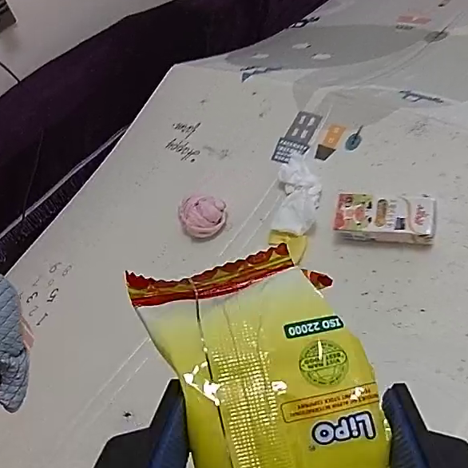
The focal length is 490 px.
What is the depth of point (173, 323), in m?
0.118
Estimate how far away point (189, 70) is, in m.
0.986
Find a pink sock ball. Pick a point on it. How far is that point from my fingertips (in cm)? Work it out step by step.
Where the fingertips would meet: pixel (290, 409), depth ≈ 12.9 cm
Pink sock ball: pixel (204, 216), depth ≈ 67.4 cm
Ahead = object depth - fingertip depth = 67.4 - 12.9 = 54.5 cm
Right of the fingertips ≈ -11.4 cm
Down from the fingertips ≈ -11.6 cm
Straight-line distance = sqrt(ahead^2 + right^2 + down^2) = sqrt(54.5^2 + (-11.4)^2 + (-11.6)^2) = 56.9 cm
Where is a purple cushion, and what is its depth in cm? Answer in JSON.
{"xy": [128, 80], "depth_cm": 90.9}
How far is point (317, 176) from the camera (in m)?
0.717
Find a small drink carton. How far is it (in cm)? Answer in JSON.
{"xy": [386, 218], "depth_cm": 59.2}
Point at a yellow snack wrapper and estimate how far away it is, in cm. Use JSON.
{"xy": [281, 396], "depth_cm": 10.8}
